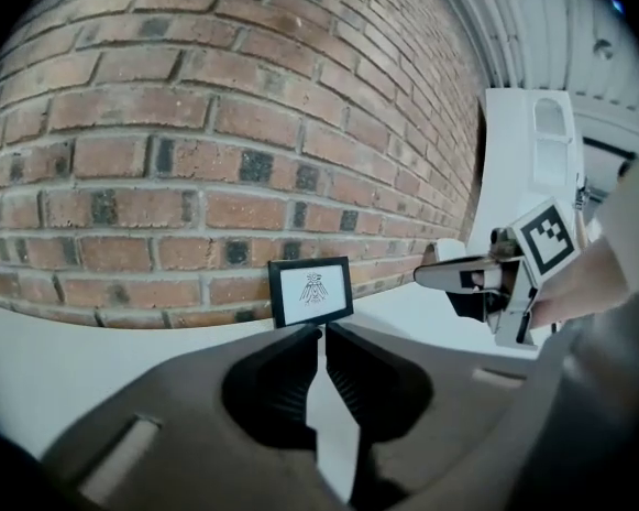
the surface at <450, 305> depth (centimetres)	40
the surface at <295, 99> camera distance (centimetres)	17
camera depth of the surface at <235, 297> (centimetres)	24
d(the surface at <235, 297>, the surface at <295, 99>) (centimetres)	31
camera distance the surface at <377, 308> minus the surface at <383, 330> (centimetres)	7
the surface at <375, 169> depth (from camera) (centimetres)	30
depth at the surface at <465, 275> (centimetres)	14
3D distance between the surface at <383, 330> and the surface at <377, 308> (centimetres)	7
